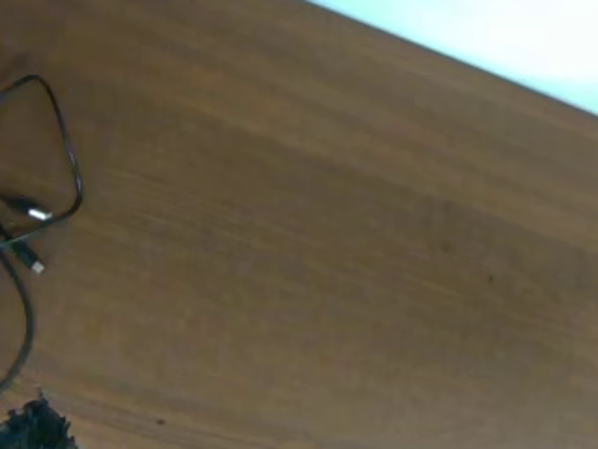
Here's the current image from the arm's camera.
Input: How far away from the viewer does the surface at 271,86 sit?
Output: 57.0 centimetres
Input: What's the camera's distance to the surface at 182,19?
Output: 57.5 centimetres
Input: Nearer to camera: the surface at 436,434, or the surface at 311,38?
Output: the surface at 436,434
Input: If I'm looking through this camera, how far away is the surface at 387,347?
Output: 51.8 centimetres
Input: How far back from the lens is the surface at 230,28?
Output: 58.0 centimetres
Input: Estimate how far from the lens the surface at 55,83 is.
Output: 54.3 centimetres
